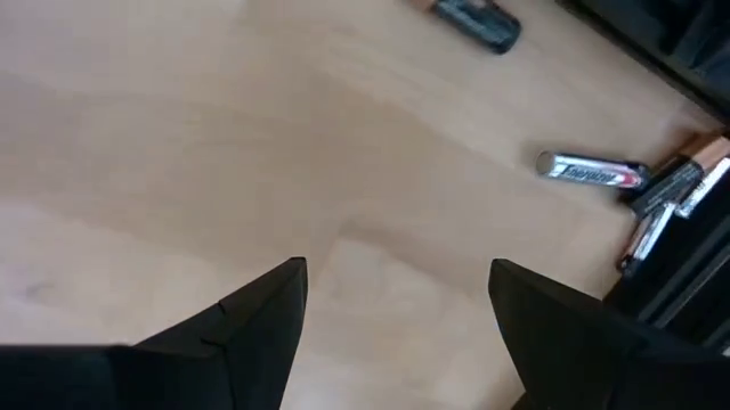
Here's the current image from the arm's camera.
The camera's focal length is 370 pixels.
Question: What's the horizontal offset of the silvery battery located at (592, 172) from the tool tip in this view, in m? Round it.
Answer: 0.08 m right.

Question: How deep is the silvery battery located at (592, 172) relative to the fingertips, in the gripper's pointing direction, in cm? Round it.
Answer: 6 cm.

